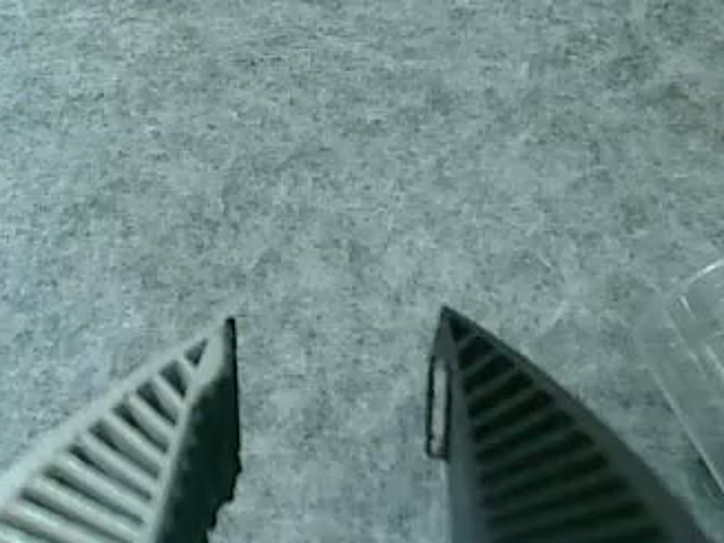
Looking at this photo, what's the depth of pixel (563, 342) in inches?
Somewhere near 8.5 inches.

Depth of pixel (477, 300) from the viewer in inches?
Approximately 8.7 inches.

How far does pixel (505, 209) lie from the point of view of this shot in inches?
Looks like 9.1 inches.

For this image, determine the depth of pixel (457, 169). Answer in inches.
It's 9.2 inches away.

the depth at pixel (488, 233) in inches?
8.9 inches, roughly.

